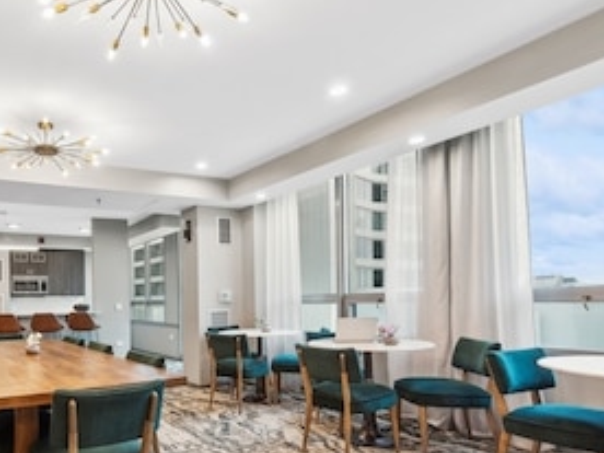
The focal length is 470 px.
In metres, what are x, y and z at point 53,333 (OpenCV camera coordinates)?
(-4.15, 1.77, 6.91)

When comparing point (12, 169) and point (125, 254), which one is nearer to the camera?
point (12, 169)

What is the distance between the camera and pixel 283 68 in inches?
147

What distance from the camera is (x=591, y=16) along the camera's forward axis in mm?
3679

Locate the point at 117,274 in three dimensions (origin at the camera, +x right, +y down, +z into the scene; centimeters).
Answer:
(-344, 87, 812)

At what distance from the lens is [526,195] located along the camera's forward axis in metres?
4.67

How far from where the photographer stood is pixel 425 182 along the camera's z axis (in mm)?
5226

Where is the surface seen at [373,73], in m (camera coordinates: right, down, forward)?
(0.40, -1.08, 4.05)

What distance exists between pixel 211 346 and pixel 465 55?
326 cm

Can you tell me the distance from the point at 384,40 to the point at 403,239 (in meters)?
2.21

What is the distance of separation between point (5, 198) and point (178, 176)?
222cm

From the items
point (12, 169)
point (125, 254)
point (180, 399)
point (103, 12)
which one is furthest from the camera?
point (125, 254)

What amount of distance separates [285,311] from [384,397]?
2.57 metres

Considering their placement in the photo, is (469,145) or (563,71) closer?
(563,71)

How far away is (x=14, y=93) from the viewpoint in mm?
3349

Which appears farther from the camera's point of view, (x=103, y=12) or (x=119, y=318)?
(x=119, y=318)

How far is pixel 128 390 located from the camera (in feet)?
5.87

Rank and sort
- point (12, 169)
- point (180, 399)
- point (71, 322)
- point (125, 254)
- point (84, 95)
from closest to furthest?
1. point (84, 95)
2. point (12, 169)
3. point (180, 399)
4. point (71, 322)
5. point (125, 254)

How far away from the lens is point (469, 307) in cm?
474

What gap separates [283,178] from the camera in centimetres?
566

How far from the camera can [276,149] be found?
5.54m

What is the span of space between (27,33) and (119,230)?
5944mm

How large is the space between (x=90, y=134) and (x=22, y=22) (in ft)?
5.89
